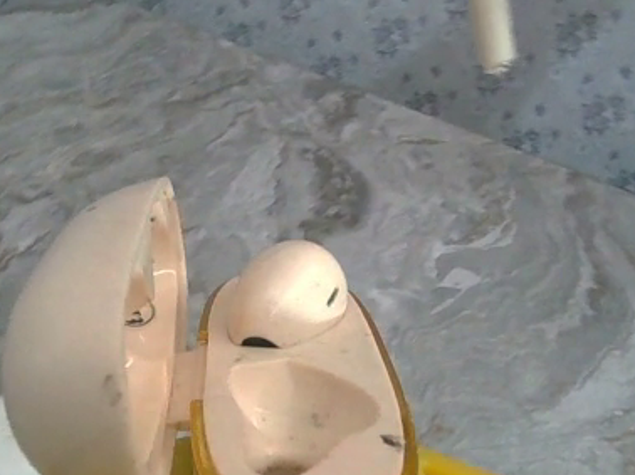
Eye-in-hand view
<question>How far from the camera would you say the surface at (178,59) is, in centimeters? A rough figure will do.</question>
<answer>62 centimeters.</answer>
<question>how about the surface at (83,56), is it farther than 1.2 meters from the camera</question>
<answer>No.</answer>
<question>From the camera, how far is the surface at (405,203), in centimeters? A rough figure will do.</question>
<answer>53 centimeters.</answer>
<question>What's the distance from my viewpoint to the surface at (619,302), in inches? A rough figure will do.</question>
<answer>20 inches.</answer>
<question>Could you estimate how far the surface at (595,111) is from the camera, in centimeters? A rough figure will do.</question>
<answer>66 centimeters.</answer>
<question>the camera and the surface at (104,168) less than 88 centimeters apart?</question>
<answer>Yes.</answer>
